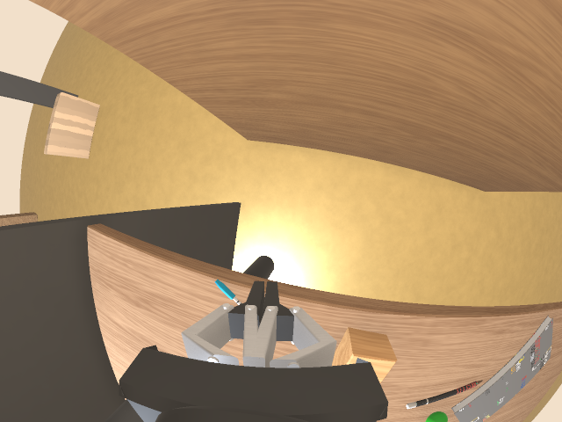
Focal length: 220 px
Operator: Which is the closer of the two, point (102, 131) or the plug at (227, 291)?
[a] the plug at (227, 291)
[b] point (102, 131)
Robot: a
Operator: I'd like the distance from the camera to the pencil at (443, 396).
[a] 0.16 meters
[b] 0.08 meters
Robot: a
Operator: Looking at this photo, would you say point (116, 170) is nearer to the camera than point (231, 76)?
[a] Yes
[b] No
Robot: b
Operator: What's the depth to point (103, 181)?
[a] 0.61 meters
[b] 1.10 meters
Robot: b
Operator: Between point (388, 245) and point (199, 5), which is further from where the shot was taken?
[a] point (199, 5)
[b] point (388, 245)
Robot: b
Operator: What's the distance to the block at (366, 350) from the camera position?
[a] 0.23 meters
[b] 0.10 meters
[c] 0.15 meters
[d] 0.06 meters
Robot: c
